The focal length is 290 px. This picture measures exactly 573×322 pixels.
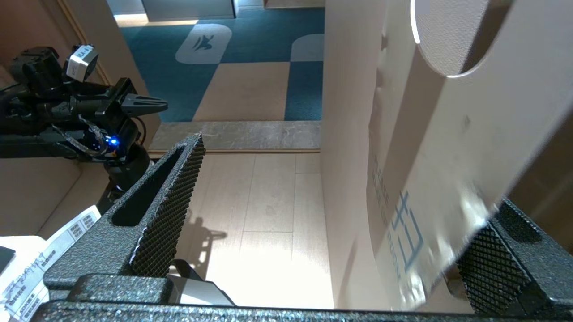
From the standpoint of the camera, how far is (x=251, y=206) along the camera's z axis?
1269 mm

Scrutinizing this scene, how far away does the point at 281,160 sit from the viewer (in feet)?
4.70

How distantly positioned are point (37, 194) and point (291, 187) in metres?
1.08

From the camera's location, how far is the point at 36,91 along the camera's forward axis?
0.48 m

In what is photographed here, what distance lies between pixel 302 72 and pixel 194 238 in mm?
1364

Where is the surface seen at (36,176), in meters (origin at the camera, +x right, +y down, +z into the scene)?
(-1.066, 0.053, 1.223)

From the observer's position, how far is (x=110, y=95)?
0.50 metres

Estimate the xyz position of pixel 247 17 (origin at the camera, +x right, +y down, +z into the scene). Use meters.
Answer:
(-0.418, -1.538, 3.018)

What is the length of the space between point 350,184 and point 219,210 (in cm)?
88.3

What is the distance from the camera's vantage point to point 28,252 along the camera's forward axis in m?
0.31

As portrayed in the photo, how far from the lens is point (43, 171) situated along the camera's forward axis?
49.34 inches

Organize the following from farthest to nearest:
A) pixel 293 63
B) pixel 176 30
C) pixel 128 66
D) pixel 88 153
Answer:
pixel 176 30, pixel 293 63, pixel 128 66, pixel 88 153

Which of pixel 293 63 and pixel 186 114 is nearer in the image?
pixel 186 114

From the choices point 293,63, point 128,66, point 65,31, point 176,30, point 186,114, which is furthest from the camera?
point 176,30

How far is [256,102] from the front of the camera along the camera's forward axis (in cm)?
182.9

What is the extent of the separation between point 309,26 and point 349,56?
2427 mm

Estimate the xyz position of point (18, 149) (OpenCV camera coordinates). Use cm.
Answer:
(-51.0, -2.8, 54.6)

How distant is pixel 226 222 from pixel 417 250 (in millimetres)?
1187

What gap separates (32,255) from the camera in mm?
311

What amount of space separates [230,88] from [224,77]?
198 mm

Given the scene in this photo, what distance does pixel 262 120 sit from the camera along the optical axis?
1683 mm

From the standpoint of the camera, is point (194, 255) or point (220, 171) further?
point (220, 171)

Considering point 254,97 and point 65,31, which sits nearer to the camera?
point 65,31
